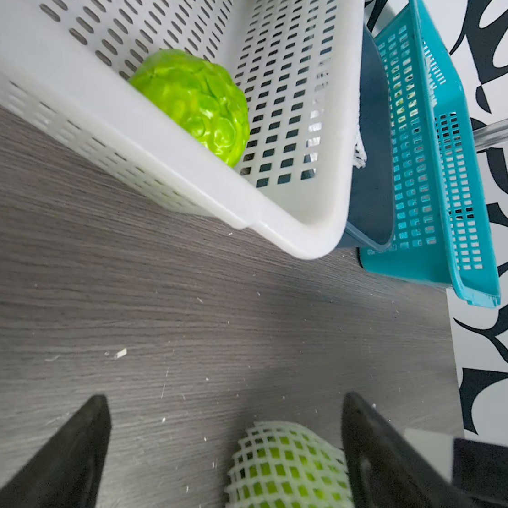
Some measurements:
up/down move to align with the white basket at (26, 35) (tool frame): Up by 9.5 centimetres.
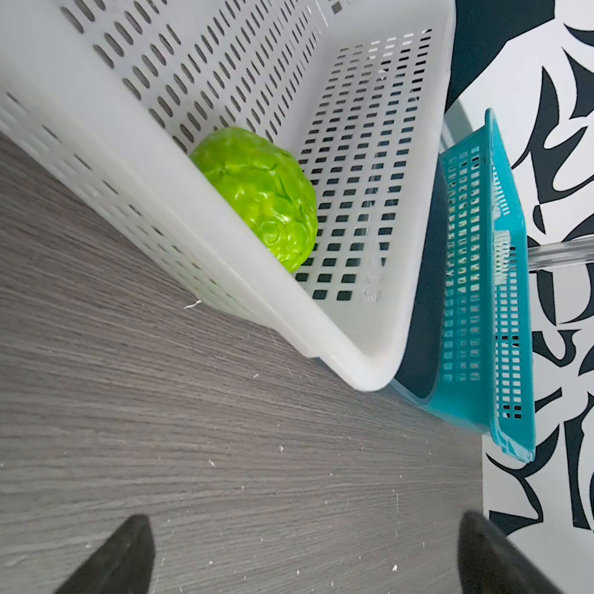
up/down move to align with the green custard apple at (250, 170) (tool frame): Up by 6.4 centimetres.
